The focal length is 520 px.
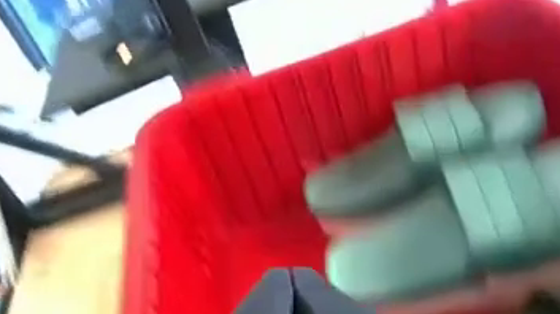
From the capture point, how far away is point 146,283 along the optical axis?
1.216 feet

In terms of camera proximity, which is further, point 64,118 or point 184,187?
point 64,118

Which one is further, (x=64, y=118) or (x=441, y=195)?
(x=64, y=118)

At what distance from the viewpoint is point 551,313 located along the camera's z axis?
0.366 meters

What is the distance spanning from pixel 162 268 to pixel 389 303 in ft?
0.703

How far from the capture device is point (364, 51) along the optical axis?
1.896 ft

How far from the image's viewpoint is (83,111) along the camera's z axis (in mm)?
1054

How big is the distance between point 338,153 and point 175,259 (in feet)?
0.887

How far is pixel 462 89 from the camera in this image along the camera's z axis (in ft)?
2.010

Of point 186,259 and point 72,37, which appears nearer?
point 186,259

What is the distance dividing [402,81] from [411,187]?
13.1cm

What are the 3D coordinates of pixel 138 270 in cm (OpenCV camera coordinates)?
(-10.8, 8.6, 37.8)

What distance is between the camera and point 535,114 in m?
0.530

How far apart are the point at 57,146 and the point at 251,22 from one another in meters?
0.497

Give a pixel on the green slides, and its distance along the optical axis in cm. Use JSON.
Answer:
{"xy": [476, 183], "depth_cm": 45.4}

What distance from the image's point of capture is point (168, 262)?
42.7 centimetres

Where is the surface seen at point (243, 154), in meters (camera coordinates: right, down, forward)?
(-0.045, -0.002, 0.622)

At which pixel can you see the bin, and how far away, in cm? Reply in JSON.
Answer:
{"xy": [221, 168], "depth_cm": 62.8}

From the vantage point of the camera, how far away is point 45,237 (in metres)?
0.789
